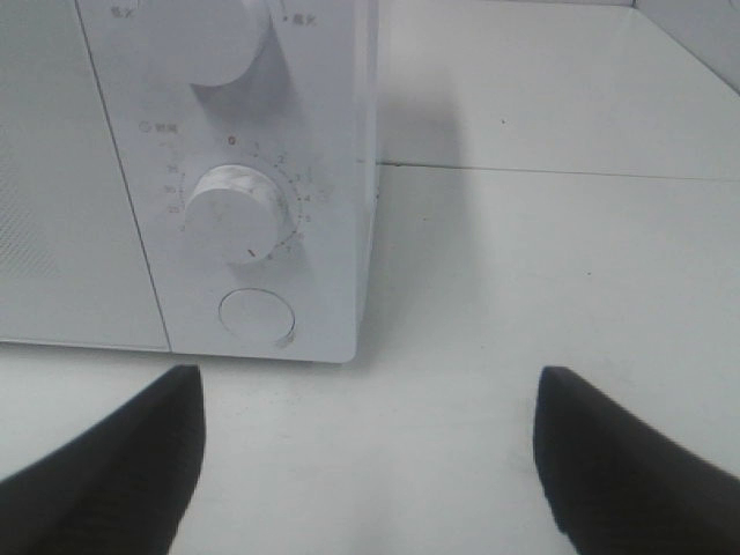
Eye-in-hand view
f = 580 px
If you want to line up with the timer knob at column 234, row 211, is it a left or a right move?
I'm going with left.
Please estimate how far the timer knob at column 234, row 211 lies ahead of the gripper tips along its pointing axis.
About 0.110 m along the axis.
